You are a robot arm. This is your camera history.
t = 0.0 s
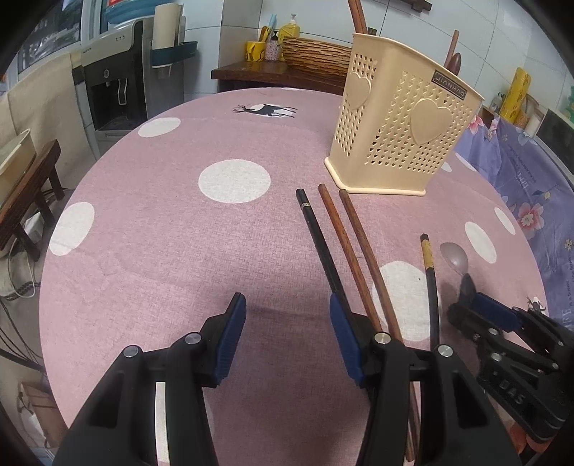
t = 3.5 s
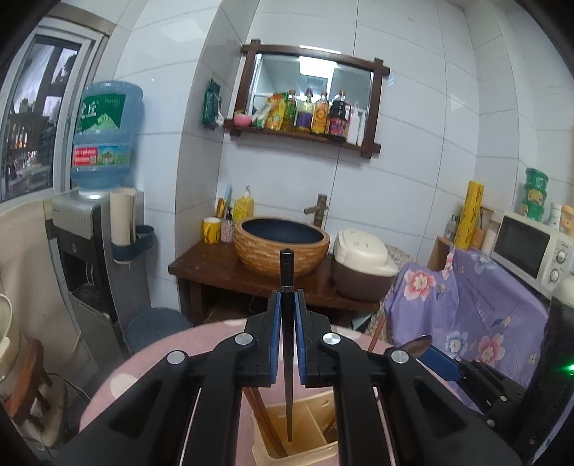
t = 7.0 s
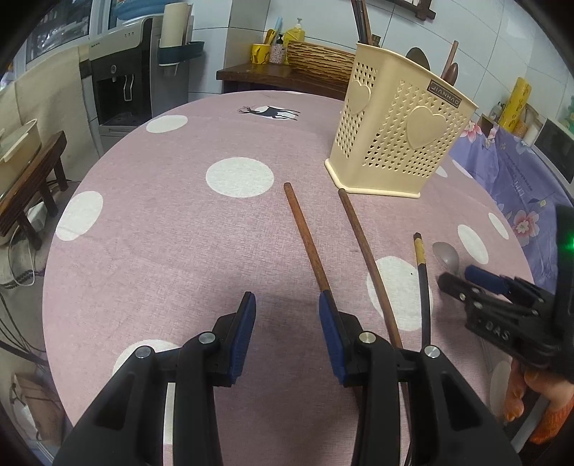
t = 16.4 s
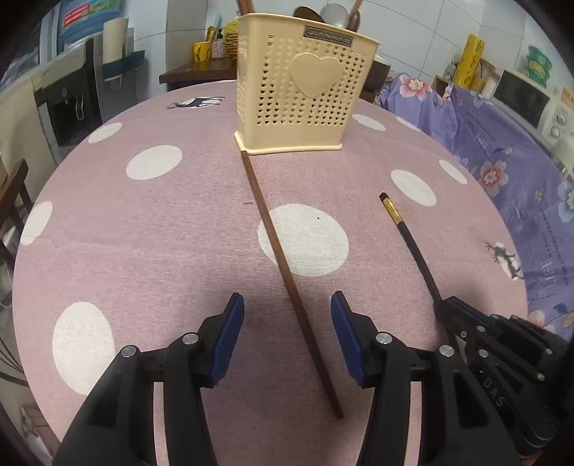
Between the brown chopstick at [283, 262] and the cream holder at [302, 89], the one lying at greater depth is the cream holder.
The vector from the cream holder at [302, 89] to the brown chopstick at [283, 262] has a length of 16.8 cm.
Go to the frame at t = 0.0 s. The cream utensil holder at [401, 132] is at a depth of 16.1 cm.
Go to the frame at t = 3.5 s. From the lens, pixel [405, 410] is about 4.0 cm away.
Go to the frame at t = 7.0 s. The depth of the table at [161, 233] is 15.8 cm.
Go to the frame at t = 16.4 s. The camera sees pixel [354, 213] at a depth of 19.6 cm.
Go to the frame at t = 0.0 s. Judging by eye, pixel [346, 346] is 8.6 cm from the camera.
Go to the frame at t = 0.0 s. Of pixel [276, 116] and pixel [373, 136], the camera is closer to pixel [373, 136].
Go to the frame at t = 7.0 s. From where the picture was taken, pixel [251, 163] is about 23.4 cm away.
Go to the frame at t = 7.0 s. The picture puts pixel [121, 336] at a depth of 10.4 cm.
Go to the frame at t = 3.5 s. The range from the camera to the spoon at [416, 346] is 15.6 cm.
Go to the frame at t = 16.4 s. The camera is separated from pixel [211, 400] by 9.3 cm.
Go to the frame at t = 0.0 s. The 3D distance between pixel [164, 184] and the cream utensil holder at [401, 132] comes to 22.9 cm.
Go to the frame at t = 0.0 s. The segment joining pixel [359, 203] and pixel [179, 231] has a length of 16.7 cm.
